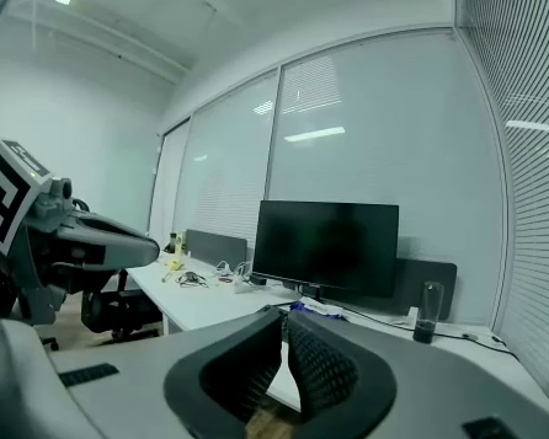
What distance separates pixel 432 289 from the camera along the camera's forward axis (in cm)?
43.6

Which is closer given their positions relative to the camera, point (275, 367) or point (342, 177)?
point (275, 367)

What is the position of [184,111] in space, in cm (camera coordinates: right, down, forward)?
(-131.7, -155.4, 234.6)

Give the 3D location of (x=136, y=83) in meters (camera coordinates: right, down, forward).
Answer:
(-2.489, -2.413, 2.461)

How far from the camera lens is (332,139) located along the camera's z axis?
3.202 feet

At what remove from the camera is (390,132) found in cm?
78.2

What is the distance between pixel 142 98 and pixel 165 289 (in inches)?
138.97

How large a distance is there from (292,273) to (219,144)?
139.9cm

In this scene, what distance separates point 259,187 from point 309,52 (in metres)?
1.147

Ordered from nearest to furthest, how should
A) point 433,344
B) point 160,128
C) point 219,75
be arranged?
point 433,344 < point 219,75 < point 160,128

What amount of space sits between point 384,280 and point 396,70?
113.5 cm

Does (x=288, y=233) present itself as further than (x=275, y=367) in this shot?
Yes

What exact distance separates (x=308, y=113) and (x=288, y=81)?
1.380ft

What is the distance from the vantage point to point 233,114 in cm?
159.6

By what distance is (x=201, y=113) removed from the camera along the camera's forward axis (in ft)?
6.629

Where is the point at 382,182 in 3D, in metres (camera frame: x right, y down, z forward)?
(0.511, -0.179, 0.795)

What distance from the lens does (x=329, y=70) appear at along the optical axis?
3.407 ft

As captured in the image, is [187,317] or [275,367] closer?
[275,367]

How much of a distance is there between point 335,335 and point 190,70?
406.5 centimetres

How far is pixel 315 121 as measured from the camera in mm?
1057

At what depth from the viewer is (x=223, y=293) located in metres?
0.846

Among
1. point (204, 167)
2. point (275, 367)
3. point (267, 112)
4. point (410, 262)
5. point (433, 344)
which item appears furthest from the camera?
point (204, 167)

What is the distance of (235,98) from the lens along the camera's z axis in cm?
162.9
